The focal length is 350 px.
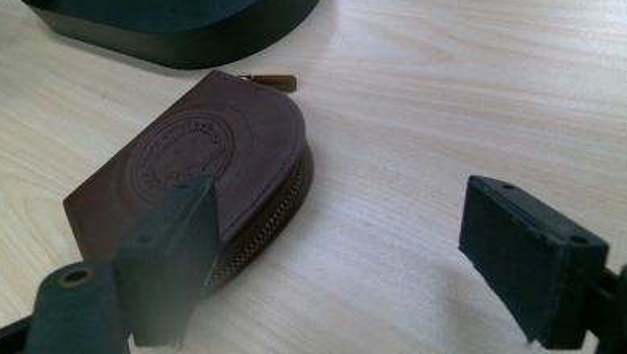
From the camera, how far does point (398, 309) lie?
12.9 cm

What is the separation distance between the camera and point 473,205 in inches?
3.59

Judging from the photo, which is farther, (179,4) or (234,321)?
(179,4)

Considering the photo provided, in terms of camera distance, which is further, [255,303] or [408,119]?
[408,119]

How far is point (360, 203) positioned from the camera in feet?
0.50

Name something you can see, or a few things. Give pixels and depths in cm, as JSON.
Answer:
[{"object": "tray", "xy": [168, 18], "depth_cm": 26.6}]

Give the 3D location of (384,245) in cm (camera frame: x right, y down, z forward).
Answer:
(2.9, 2.8, 14.2)

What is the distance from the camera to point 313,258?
0.15 meters

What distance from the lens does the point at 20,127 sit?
242mm

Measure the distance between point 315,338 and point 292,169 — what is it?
0.06m

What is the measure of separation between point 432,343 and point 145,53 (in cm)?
23.7

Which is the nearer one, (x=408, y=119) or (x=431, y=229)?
(x=431, y=229)

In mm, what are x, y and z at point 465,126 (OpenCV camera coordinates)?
(69, -23, 160)

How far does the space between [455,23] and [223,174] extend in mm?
152

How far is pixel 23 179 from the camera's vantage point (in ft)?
0.70

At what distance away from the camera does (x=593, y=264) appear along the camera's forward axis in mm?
64

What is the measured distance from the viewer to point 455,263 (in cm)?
13.2

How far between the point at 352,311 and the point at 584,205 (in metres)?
0.10
